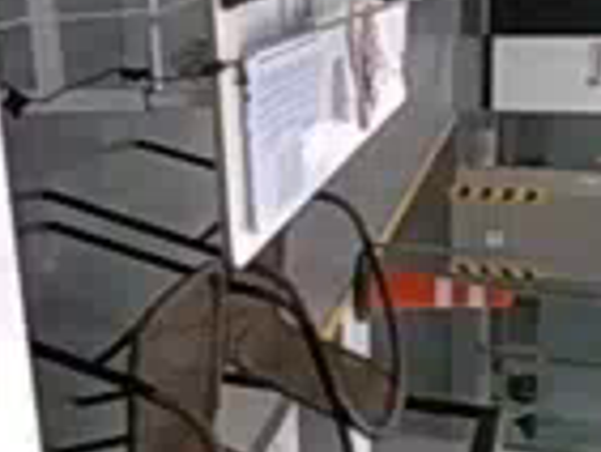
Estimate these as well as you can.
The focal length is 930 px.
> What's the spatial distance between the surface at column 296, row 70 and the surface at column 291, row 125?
It's about 0.08 m.
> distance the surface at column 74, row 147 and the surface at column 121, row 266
Looks like 0.41 m.
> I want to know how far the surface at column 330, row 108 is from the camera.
The surface at column 330, row 108 sits about 1.58 m away.
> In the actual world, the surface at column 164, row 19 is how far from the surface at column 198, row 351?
About 1.09 m.
